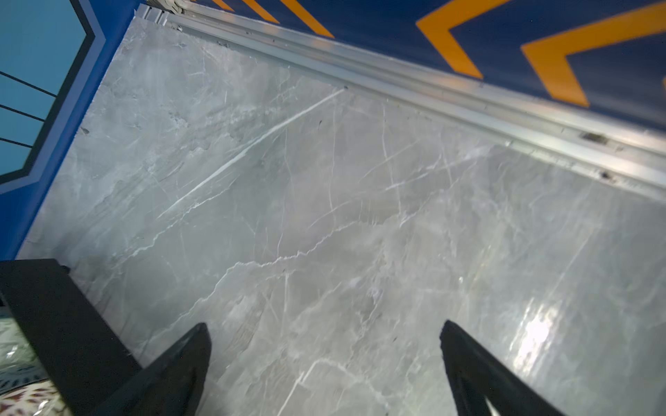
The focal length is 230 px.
**Question:** Report the depth value at point (321, 258). Roughly is fine. Don't use digits.
**Answer:** Twenty centimetres

**Question:** Where along the depth axis is the chevron-marked blue wall at pixel (540, 42), counting from the camera? Roughly is fine. Don't use digits.
**Answer:** Seventeen centimetres

**Question:** Can you tell how far point (215, 258) is from the camera? Roughly is fine. Don't use digits.
**Answer:** Twenty-three centimetres

